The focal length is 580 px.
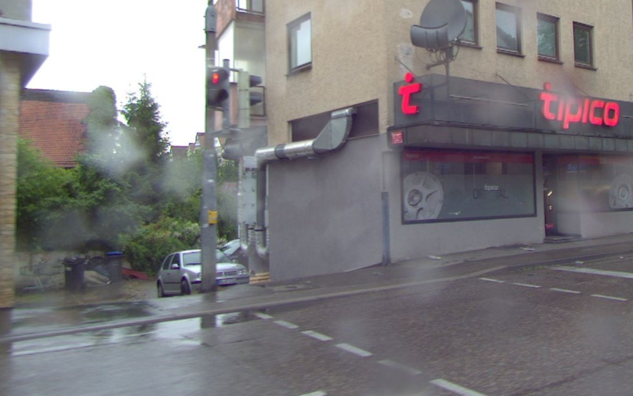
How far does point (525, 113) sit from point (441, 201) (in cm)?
255

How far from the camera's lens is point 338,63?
12710 millimetres

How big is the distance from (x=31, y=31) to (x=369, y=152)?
6449mm

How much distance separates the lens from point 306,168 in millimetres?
14180

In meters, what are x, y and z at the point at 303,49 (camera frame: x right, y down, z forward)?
(-0.31, -3.50, 14.17)

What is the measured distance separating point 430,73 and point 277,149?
4.98 metres

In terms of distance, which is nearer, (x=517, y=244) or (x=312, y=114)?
(x=517, y=244)

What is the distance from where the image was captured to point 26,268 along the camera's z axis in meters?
22.2

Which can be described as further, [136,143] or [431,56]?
[136,143]

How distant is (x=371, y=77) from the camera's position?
1170cm

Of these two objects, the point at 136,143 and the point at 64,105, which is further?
the point at 64,105

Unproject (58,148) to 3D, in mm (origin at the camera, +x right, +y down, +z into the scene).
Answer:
(-17369, -3258, 40692)

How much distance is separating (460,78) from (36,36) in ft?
23.7

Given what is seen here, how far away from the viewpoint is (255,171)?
18136mm

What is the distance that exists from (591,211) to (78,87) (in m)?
39.2

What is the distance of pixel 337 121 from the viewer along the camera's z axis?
41.2ft

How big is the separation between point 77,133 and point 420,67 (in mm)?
35351

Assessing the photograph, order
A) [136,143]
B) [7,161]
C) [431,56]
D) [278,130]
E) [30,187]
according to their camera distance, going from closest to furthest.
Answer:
1. [7,161]
2. [431,56]
3. [278,130]
4. [30,187]
5. [136,143]

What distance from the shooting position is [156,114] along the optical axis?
3652 centimetres

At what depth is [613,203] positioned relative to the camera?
51.2ft

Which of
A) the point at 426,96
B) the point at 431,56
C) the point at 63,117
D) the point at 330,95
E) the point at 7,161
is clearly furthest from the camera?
the point at 63,117

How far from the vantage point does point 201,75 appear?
8264 millimetres

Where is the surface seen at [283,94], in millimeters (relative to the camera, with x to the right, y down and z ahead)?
(-828, -2567, 14998)
